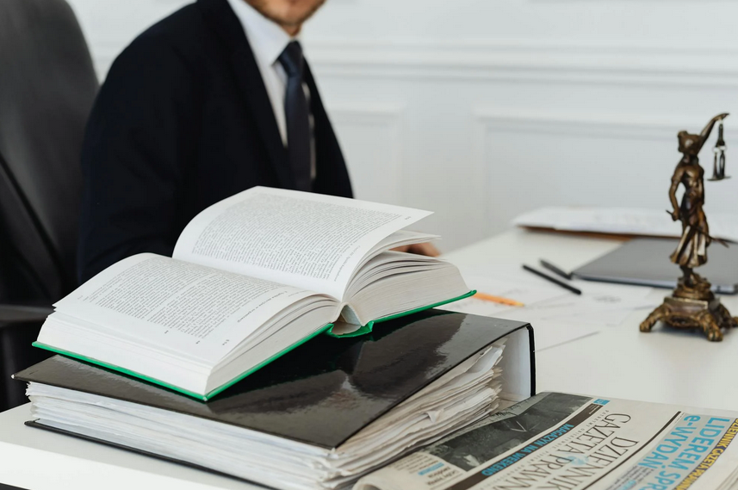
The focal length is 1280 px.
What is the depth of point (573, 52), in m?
3.488
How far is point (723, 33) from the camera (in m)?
3.229
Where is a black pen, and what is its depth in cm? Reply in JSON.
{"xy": [552, 280], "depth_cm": 220.3}
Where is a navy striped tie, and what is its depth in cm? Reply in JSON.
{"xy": [296, 114], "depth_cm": 255.2}
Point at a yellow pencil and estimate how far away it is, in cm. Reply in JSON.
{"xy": [498, 300], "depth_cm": 205.9}
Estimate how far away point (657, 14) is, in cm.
332.6
